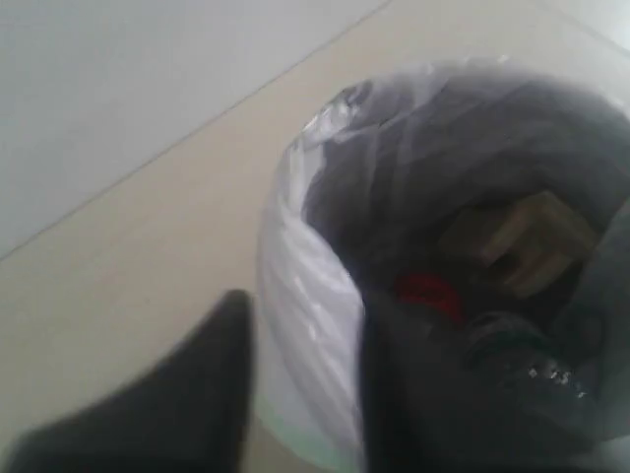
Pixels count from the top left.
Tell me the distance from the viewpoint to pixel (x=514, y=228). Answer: 347 mm from the camera.
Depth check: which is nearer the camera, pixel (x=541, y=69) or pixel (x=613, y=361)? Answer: That would be pixel (x=613, y=361).
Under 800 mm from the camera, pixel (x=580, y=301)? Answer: yes
